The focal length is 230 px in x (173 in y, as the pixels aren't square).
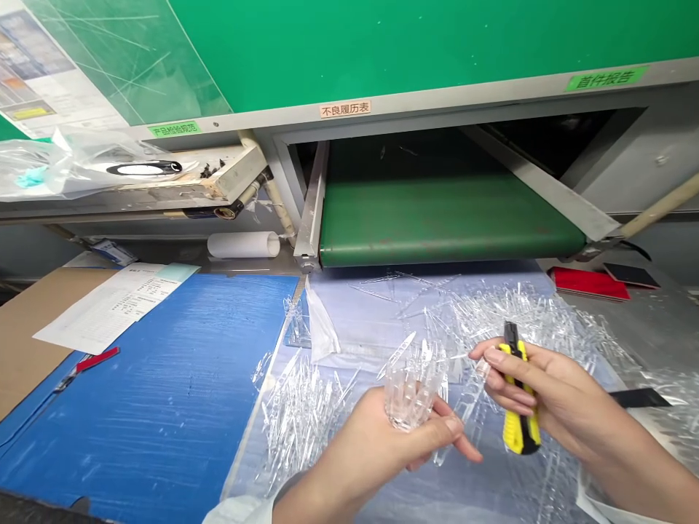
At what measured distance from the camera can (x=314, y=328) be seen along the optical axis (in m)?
0.428

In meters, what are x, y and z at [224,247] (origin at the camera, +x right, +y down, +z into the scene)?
(-0.324, -0.050, 0.562)

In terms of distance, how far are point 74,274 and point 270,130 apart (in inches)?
31.61

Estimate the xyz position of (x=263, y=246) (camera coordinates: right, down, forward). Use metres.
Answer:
(-0.217, -0.051, 0.554)

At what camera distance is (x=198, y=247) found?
66.2cm

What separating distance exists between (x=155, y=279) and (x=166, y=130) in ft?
1.548

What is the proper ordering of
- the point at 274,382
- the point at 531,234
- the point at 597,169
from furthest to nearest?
the point at 597,169 → the point at 531,234 → the point at 274,382

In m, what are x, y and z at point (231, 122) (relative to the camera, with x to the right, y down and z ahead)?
(-0.179, -0.279, 0.334)

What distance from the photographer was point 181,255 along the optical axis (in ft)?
2.168

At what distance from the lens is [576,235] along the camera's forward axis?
414 millimetres

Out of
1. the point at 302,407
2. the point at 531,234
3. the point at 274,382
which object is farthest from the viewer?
the point at 531,234

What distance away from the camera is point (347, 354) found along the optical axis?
15.32 inches

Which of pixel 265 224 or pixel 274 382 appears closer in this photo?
pixel 274 382

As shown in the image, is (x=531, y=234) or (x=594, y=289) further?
(x=594, y=289)

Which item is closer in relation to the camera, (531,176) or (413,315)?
(413,315)

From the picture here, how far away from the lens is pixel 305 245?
41.4 centimetres

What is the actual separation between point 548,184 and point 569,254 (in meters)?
0.180

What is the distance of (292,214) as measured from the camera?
1.769 feet

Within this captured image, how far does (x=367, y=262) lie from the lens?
411mm

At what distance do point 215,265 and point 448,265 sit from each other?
57.7 centimetres

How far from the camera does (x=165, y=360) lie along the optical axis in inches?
15.97

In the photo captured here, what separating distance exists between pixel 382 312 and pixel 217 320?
0.348 m

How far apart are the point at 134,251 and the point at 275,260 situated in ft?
1.679
